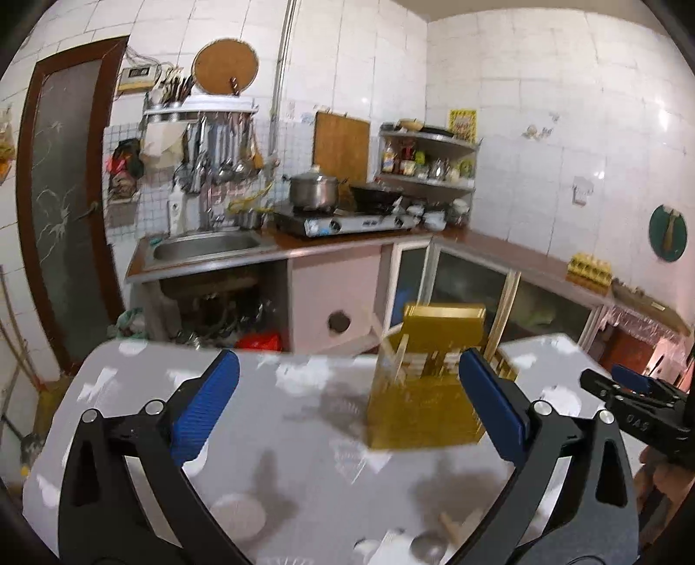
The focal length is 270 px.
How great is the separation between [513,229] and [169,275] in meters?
1.963

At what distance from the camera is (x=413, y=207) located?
6.533ft

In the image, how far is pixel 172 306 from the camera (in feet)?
4.133

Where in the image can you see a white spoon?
(430, 548)

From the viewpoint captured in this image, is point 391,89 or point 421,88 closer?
point 391,89

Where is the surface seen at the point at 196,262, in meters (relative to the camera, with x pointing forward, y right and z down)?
(0.787, -0.497, -0.047)

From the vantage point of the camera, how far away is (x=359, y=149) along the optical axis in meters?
1.663

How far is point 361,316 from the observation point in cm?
147.5

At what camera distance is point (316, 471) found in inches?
9.49

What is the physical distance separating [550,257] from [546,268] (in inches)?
15.76

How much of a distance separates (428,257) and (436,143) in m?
0.889

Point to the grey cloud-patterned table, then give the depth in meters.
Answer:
(304, 435), 0.288 meters

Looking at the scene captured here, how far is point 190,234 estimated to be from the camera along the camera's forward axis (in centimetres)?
111.6

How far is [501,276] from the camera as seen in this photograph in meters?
1.210

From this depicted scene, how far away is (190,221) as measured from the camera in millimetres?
1191

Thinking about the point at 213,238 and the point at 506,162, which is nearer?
the point at 213,238

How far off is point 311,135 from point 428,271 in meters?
1.089

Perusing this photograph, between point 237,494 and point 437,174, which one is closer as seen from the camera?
point 237,494

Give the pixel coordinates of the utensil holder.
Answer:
(428,383)

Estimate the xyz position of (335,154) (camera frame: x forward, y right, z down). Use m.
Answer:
(1.568, -0.075, -0.766)
